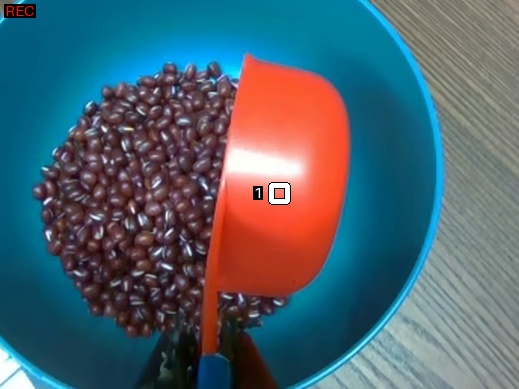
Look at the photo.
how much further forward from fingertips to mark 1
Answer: 26mm.
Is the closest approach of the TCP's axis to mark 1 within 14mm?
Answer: No.
